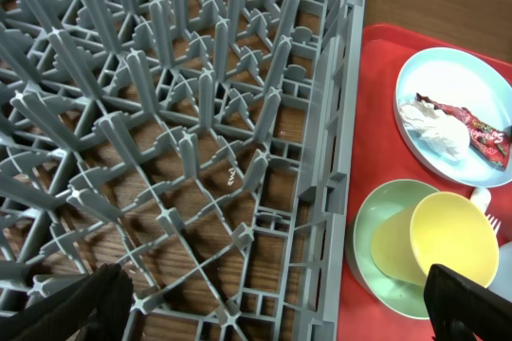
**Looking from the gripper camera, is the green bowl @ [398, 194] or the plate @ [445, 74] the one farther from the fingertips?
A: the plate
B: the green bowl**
A

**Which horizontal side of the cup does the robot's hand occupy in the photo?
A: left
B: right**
A

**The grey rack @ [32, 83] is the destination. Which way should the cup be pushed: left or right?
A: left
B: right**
A

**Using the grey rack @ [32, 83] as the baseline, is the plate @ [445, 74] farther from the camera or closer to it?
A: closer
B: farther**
B

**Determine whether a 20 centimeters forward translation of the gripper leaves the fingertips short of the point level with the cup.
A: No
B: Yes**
A

